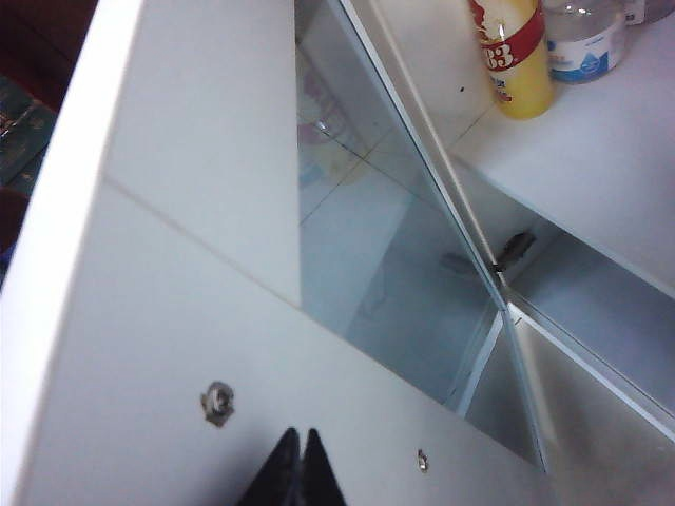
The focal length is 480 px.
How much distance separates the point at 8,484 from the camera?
0.207 ft

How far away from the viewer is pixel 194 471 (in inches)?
3.46

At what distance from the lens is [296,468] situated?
0.269 feet

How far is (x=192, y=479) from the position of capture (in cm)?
8.7

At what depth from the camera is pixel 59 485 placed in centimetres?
6.7

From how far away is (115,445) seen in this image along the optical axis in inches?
3.02

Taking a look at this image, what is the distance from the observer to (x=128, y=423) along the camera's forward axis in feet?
0.261

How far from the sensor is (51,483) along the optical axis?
6.6cm
